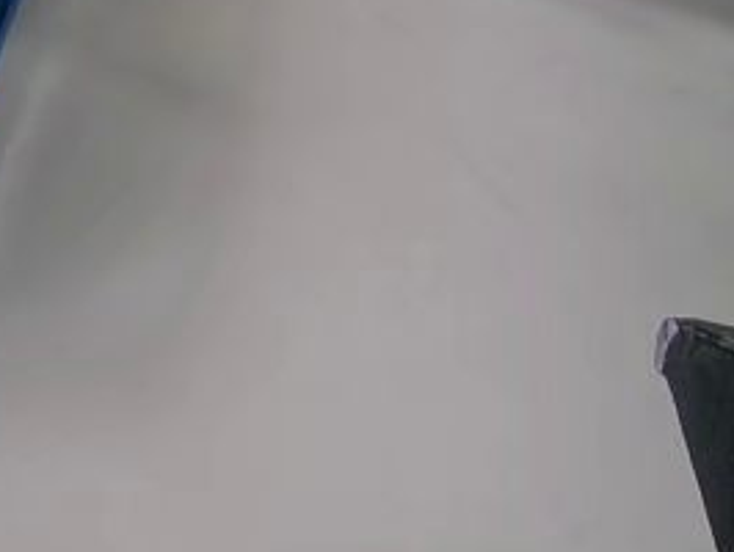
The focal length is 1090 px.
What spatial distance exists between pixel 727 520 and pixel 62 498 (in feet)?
0.400

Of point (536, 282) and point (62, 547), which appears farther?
point (536, 282)

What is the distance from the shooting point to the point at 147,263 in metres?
0.213

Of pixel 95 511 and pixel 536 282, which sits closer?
pixel 95 511

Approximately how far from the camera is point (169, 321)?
20.9cm

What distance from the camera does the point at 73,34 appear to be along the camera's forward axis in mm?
234

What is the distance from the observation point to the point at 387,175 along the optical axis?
244 millimetres

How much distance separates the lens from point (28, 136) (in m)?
0.218

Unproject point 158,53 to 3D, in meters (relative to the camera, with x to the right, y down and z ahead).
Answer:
(-0.046, -0.050, 0.239)

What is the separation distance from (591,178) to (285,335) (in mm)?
89

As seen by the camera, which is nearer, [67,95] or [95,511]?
[95,511]

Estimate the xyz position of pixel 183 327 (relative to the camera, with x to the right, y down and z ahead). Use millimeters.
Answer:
(-36, 10, 209)

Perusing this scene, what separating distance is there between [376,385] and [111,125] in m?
0.077

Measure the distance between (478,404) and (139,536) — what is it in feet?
0.242

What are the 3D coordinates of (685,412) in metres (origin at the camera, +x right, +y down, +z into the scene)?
(0.028, 0.012, 0.104)

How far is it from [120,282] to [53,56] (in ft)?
0.186

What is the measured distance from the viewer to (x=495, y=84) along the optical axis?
0.268 meters

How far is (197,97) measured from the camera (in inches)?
9.31

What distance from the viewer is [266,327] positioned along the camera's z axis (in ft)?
0.707

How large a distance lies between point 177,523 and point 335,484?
0.031 metres

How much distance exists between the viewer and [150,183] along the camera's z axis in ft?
0.730
